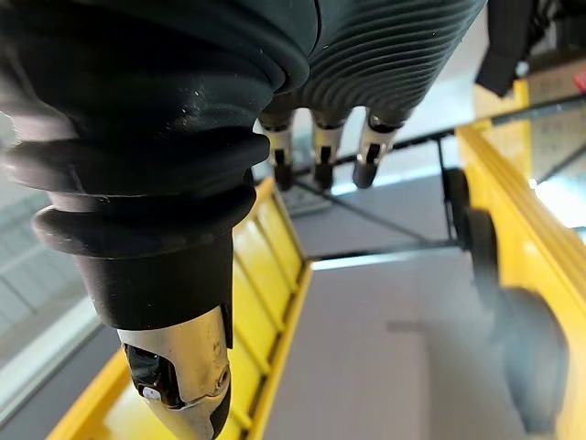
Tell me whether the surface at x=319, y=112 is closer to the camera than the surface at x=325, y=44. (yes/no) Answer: no
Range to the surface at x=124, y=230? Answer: 2.3 inches
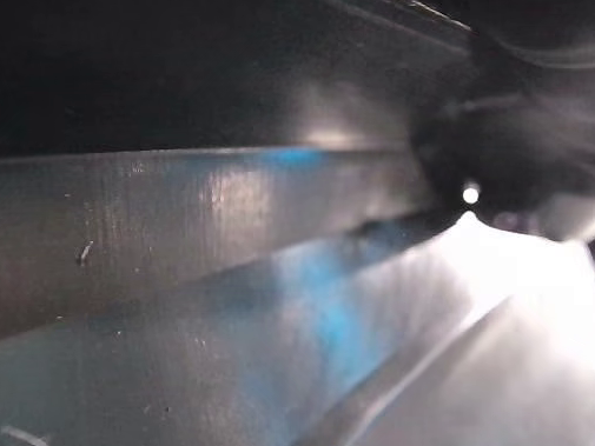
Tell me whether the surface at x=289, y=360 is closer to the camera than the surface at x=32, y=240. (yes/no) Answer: no
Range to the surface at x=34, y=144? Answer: 2.8 inches
